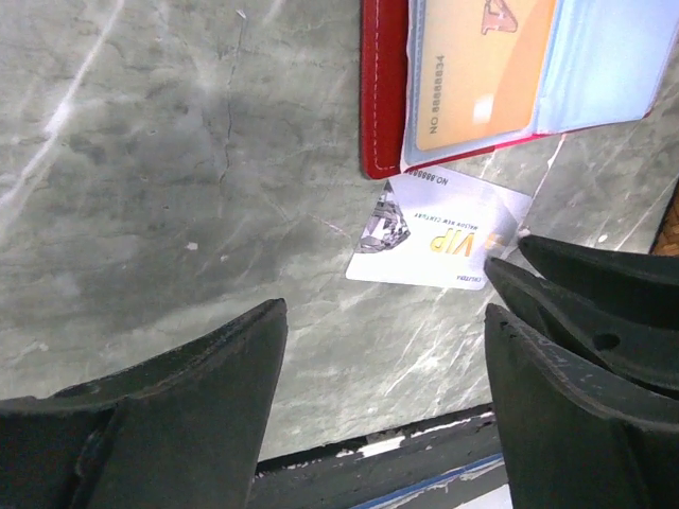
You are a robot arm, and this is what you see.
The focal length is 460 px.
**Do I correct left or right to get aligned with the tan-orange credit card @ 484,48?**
right

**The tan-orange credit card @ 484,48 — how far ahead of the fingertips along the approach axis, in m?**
0.063 m

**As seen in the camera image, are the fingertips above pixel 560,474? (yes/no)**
yes

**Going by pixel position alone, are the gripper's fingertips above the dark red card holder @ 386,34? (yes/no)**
no

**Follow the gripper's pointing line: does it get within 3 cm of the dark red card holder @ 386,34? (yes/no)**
no

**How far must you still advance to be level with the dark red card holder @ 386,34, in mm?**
51 mm

